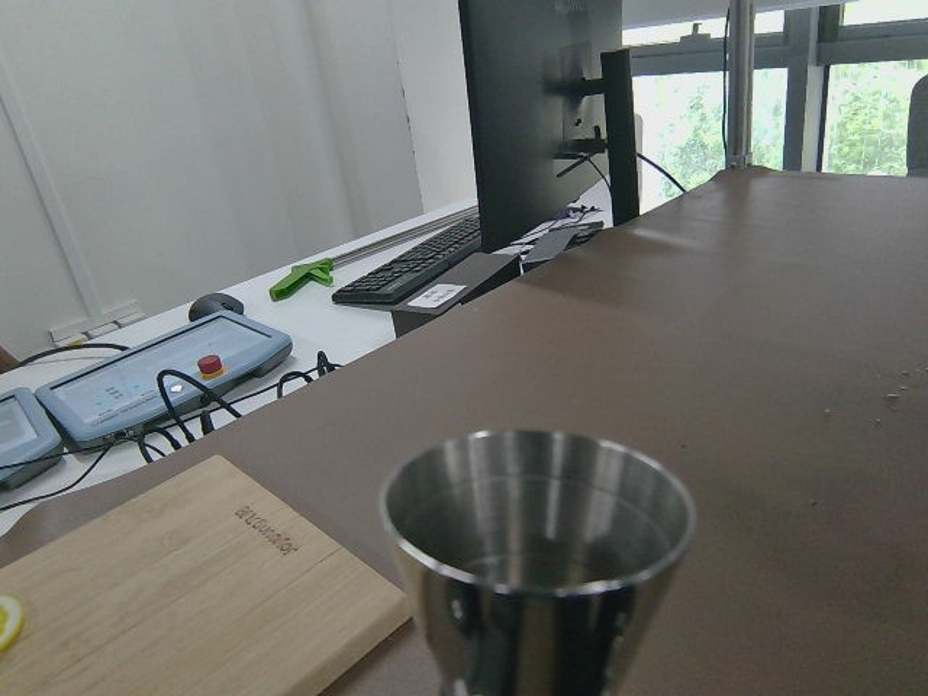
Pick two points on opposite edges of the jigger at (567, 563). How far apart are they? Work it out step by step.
Real size ≈ 8.7 cm
Opposite edges: (398, 563), (676, 563)
Apparent size = 676 − 398 = 278 px
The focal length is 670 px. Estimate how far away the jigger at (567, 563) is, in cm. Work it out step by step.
Distance from the camera = focal length × real size / apparent size = 670 × 8.7 / 278 = 21.0 cm
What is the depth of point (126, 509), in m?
0.49
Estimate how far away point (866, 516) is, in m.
0.40
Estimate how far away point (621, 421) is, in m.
0.53
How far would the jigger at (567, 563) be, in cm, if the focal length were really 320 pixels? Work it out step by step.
Distance from the camera = focal length × real size / apparent size = 320 × 8.7 / 278 = 10.0 cm
